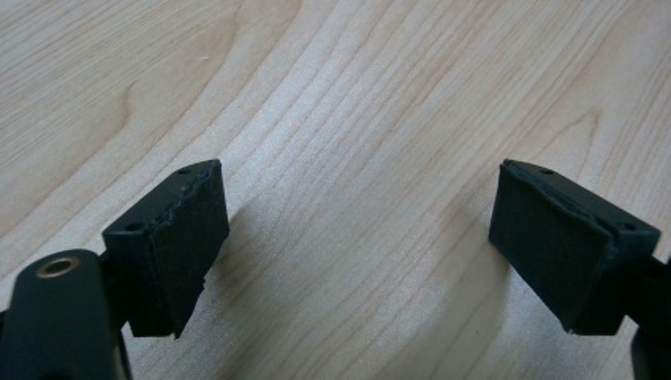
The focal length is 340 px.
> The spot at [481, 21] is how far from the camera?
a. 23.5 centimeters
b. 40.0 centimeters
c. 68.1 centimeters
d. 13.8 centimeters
d.
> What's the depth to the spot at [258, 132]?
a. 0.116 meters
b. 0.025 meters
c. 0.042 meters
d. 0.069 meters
a.
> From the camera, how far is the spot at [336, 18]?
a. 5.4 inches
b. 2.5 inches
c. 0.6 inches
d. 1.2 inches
a.
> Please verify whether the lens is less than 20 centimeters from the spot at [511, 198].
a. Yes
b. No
a.
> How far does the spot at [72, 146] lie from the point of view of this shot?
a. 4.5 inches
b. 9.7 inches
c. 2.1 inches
a.
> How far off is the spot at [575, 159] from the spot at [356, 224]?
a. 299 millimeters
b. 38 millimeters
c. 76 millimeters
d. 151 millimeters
c.
